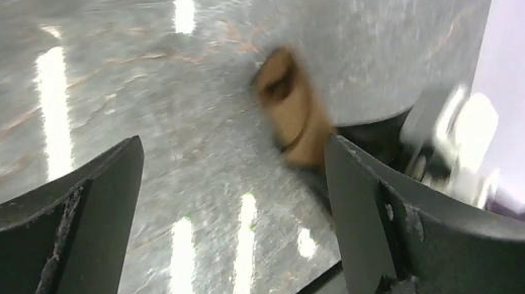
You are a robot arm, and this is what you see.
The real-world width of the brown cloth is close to 4.5 cm.
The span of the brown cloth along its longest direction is 11.3 cm.
